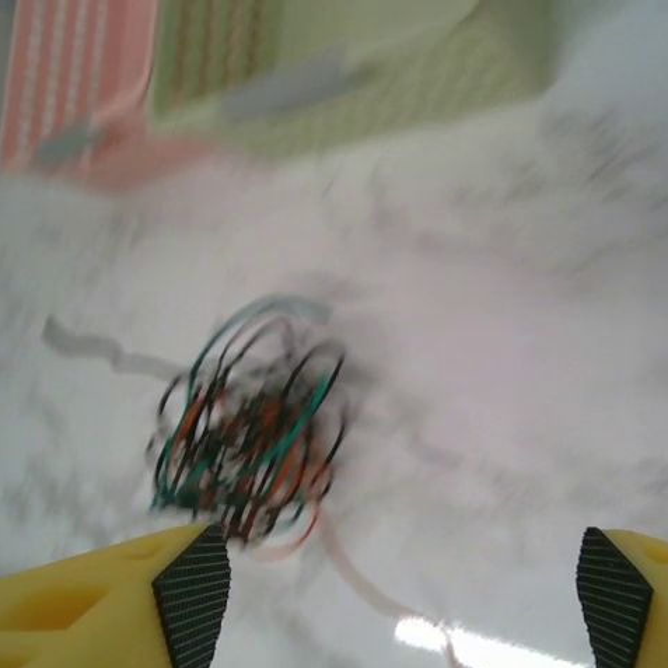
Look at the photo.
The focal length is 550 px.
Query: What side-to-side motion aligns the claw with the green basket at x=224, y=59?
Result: left by 0.111 metres
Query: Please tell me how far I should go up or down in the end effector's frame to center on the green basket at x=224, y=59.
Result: up by 0.081 metres
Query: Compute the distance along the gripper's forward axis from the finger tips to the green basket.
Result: 0.311 metres
